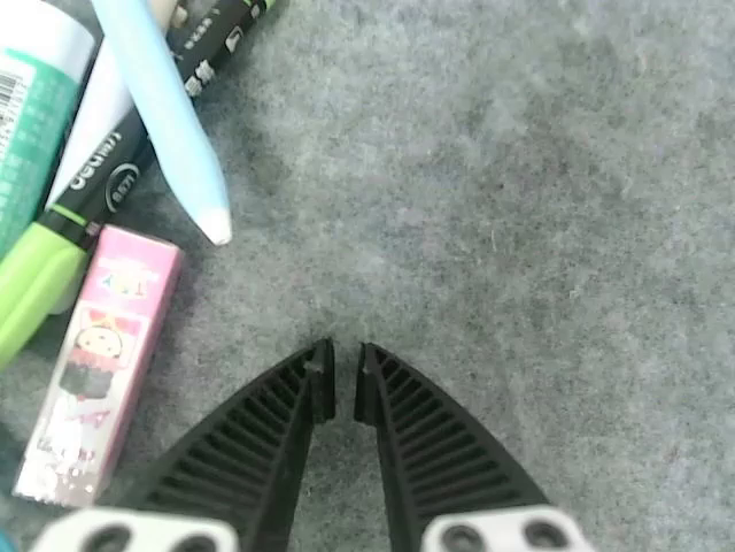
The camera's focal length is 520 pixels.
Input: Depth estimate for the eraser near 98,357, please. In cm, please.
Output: 11.6
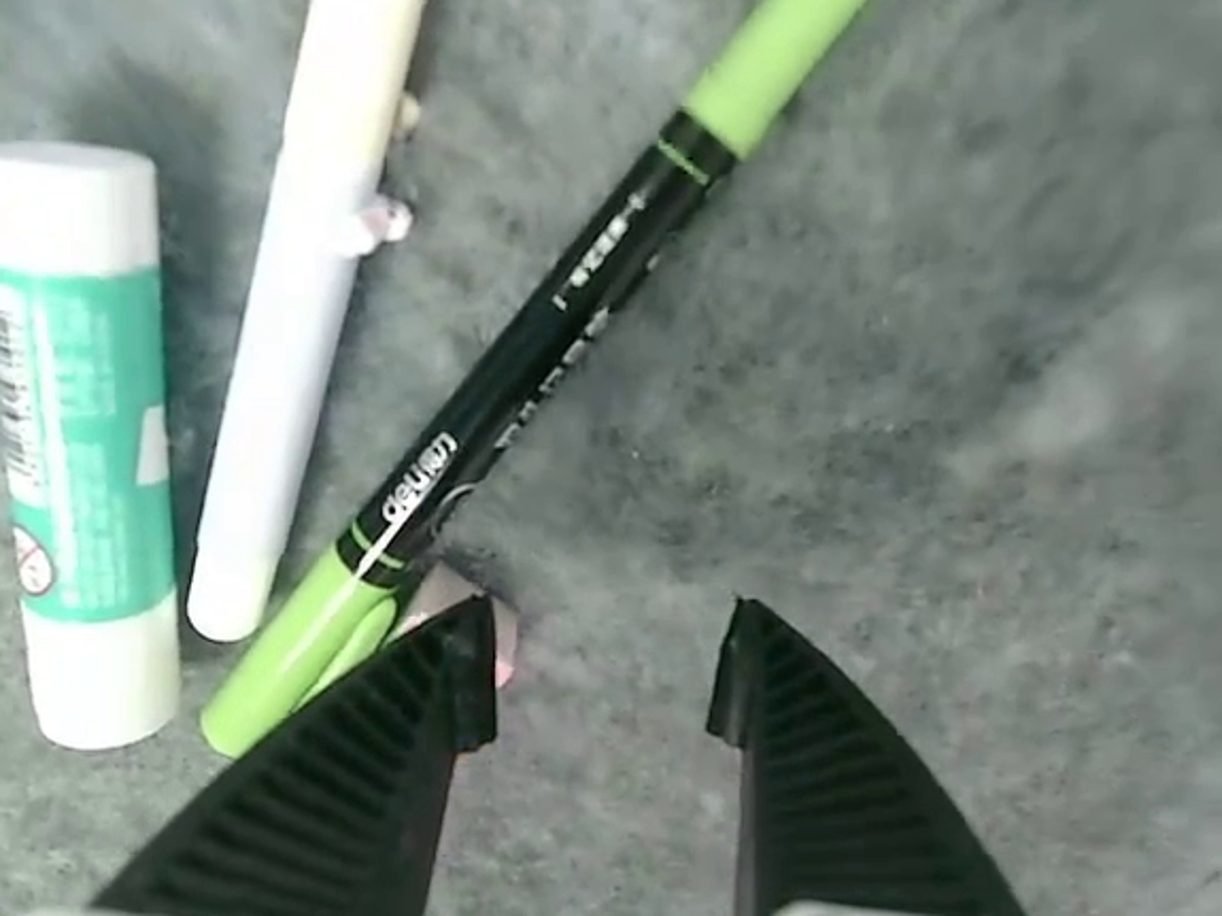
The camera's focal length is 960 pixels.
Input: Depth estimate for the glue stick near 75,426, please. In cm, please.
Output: 12.5
